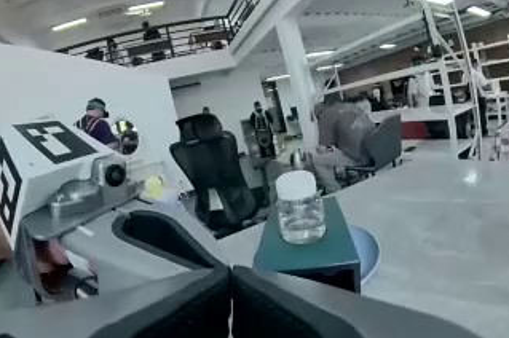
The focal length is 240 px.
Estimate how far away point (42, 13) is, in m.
4.67
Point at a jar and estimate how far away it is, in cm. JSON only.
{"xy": [302, 208], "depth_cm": 37.3}
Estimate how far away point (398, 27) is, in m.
1.82
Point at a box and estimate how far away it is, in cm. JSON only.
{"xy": [307, 255], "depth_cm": 33.7}
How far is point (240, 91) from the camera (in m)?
5.75
